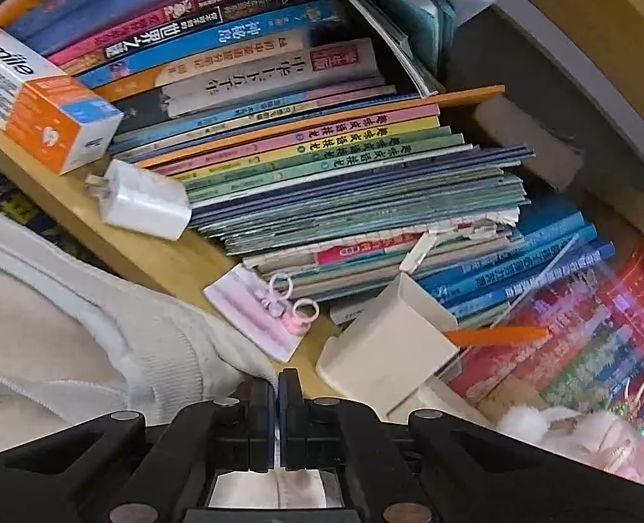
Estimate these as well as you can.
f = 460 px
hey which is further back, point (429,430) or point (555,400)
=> point (555,400)
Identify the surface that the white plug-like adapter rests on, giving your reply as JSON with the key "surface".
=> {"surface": "light wooden shelf"}
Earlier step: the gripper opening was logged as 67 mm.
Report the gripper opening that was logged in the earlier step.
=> The gripper opening was logged as 67 mm.
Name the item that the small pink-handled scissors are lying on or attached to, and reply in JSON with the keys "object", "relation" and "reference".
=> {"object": "pink-handled scissors", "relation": "on", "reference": "pale pink and white card or packet"}
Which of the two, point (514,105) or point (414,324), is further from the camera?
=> The more distant is point (514,105).
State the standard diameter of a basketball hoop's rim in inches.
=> A standard basketball hoop's rim is 18 inches in diameter.
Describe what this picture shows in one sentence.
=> A black gripper points toward a cluttered wooden shelf filled with books and thin booklets, with a white adapter, pink-handled scissors, an orange and white box and a white container in front of them, and pale fabric to the left.
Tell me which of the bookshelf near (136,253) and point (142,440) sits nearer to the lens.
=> I'd say point (142,440).
